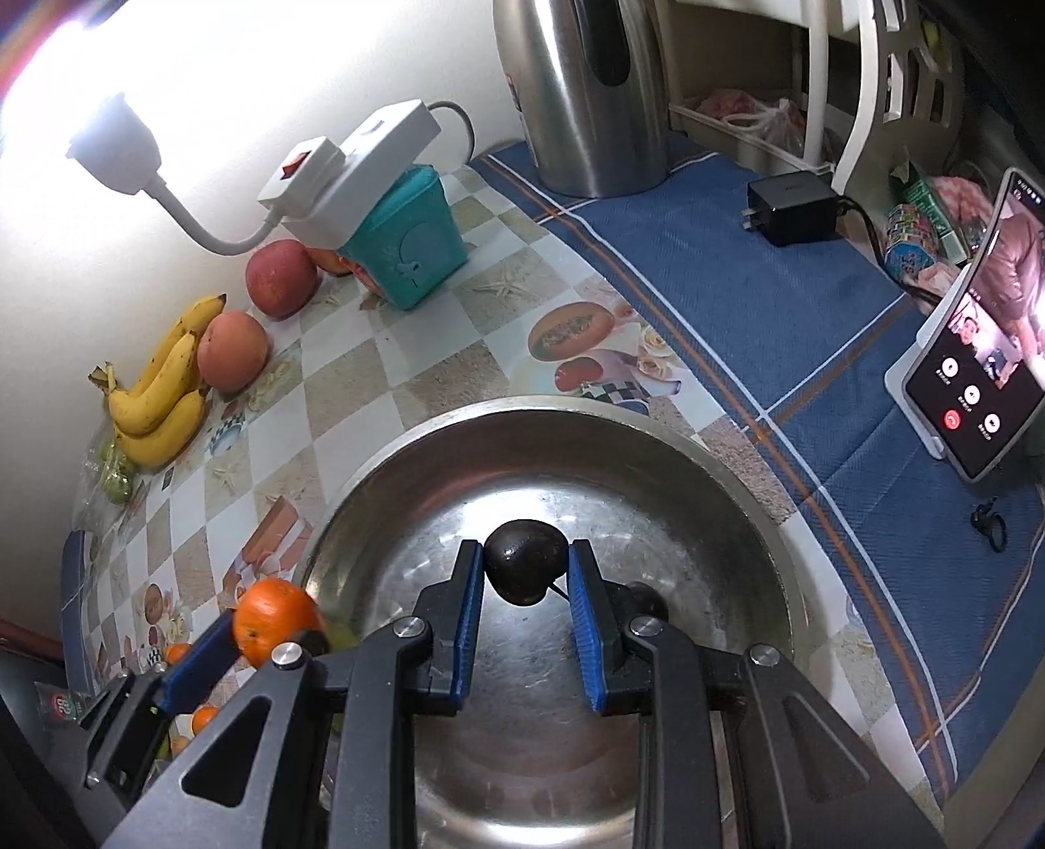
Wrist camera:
Given the small dark round fruit and the steel bowl, return the one farther from the camera. The steel bowl.
Given the tangerine and the charger, return the one farther from the camera. The charger.
I'm about to grab the small dark round fruit. How wide is it, in millimetres? 24 millimeters.
How far apart, point to point, are the charger located at (794, 209) and the tangerine located at (272, 618), in millimetres? 366 millimeters.
